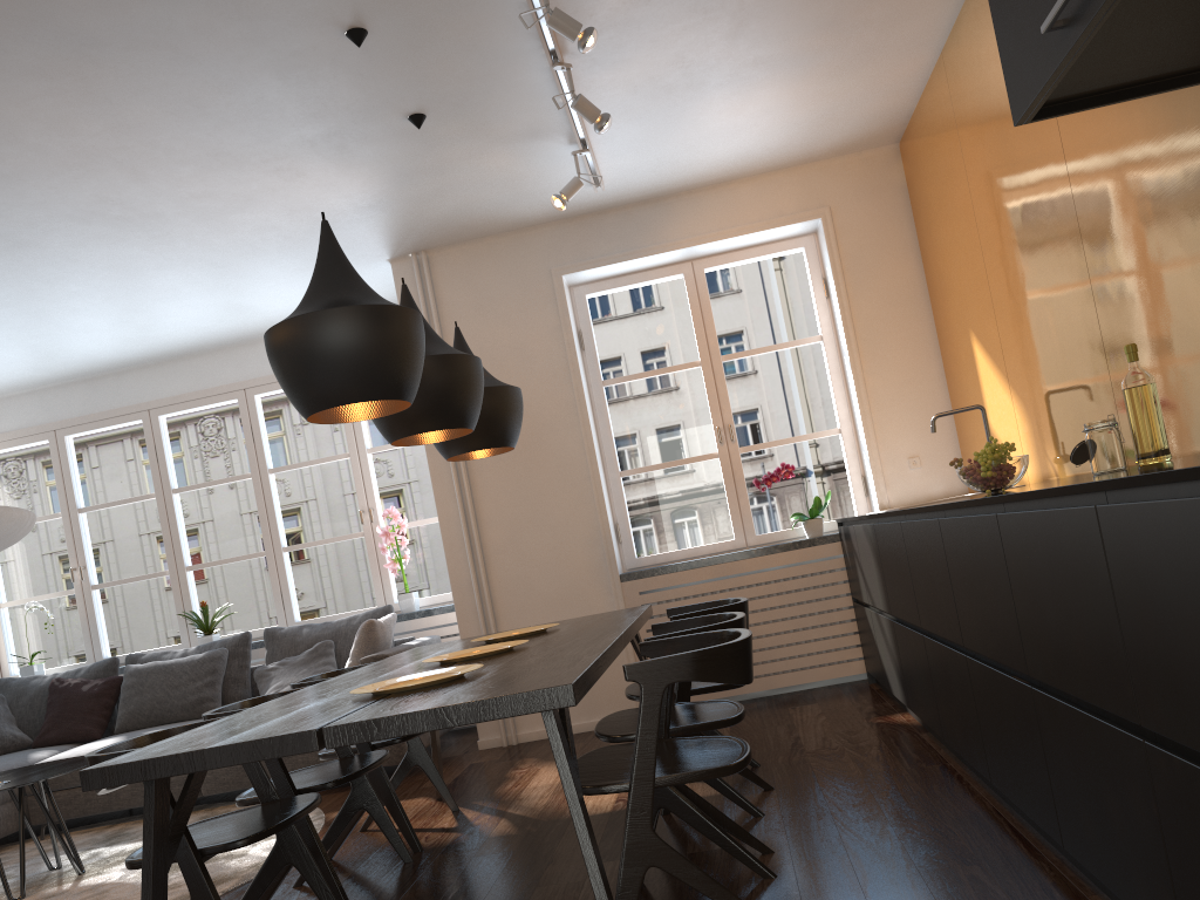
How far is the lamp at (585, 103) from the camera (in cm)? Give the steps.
Opposite edges: (554, 65), (606, 131)
Real size: about 31.6 cm
Apparent size = sqrt((606 - 554)^2 + (131 - 65)^2) = 84 px
Focal length: about 1040 px
Depth = focal length * real size / apparent size = 1040 * 31.6 / 84 = 391.2 cm
